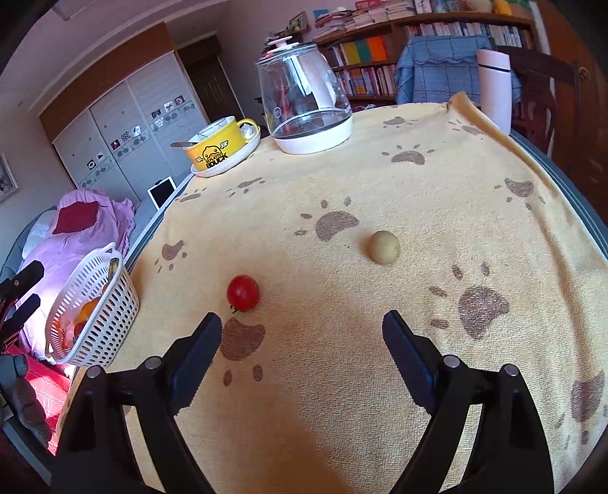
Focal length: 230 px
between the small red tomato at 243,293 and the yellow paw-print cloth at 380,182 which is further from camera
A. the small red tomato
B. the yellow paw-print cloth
B
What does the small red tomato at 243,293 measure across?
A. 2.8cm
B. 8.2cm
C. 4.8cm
A
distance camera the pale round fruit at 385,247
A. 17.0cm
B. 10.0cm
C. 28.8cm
A
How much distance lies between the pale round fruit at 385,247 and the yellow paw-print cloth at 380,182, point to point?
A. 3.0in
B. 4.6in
B
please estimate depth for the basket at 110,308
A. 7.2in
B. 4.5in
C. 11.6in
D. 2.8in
A
